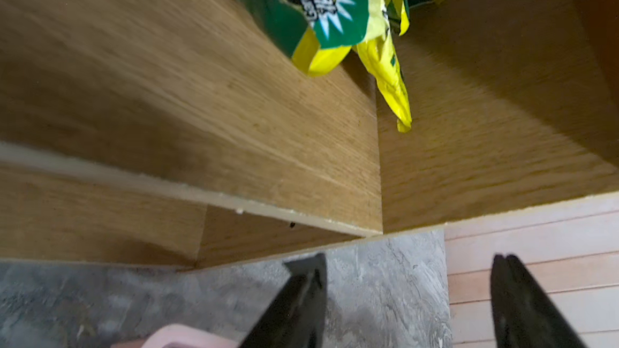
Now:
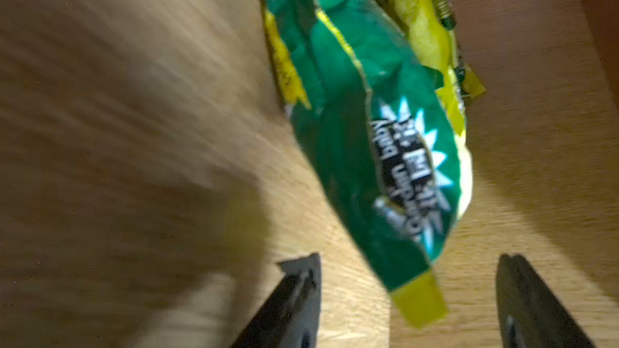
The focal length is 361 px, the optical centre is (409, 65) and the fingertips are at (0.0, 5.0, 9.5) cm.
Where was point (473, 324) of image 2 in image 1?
[449, 180]
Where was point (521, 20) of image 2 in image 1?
out of view
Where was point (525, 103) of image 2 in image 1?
out of view
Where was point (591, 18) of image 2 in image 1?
out of view
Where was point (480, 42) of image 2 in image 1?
out of view
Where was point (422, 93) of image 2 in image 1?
out of view
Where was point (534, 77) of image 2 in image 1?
out of view
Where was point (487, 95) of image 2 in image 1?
out of view
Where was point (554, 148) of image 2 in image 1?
[510, 27]
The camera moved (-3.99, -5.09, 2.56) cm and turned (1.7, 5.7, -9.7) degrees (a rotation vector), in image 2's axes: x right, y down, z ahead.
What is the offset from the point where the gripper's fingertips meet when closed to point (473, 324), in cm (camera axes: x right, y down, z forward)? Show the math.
Same point in image 1: (449, 180)
Lens distortion: small
With the camera's turn undone = (449, 180) rotated by (-1.7, -5.7, 9.7) degrees = (392, 194)
Disparity in y = 194 - 324 = -130 px
Pixels from centre = 194 - 65 = 129 px
Depth = (focal length × move down - pixels from centre × move ahead) / disparity = (361 × (-5.09) - 129 × 2.56) / (-130) = (-1837.49 - 330.24) / (-130) = -2167.73 / (-130) = 16.7 cm
Right of the camera ≈ 3.0 cm
Down from the camera ≈ 11.2 cm
From the fingertips = (right, down, depth) - fingertips = (3.0, 11.2, 16.7) - (0.0, 5.0, 9.5) = (3.0, 6.2, 7.2) cm
Between the fingers? no
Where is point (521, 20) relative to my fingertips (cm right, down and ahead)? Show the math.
Same point in image 1: out of view, so can't triangulate
Depth ≈ 25.4 cm
Right of the camera ≈ 7.9 cm
Down from the camera ≈ -3.0 cm
From the fingertips = (right, down, depth) - fingertips = (7.9, -3.0, 25.4) - (0.0, 5.0, 9.5) = (7.9, -8.0, 15.9) cm
Between the fingers? no
